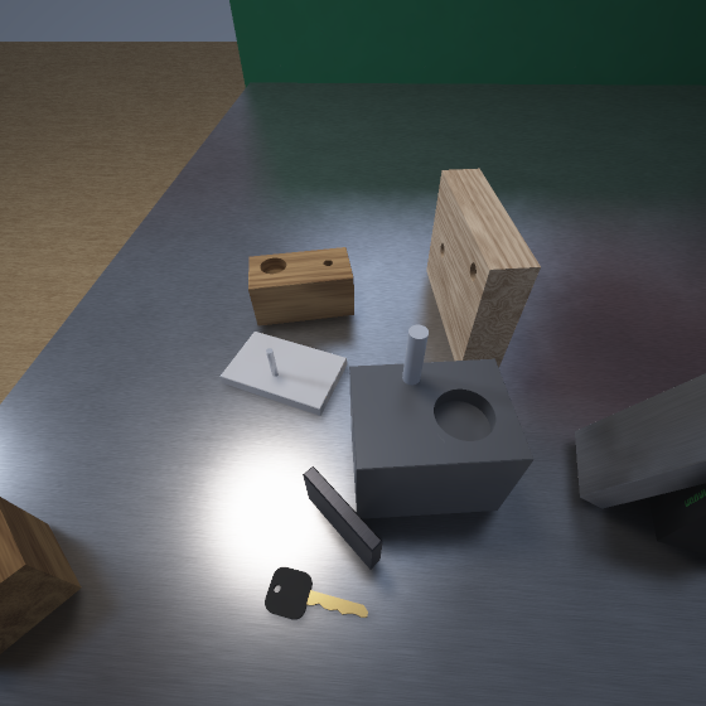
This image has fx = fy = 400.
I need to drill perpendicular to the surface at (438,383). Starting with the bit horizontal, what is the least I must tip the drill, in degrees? 90
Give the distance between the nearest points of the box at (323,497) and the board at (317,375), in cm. 5.8
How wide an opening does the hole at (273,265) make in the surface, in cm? 2.4
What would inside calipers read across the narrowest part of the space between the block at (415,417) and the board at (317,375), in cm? 2.5
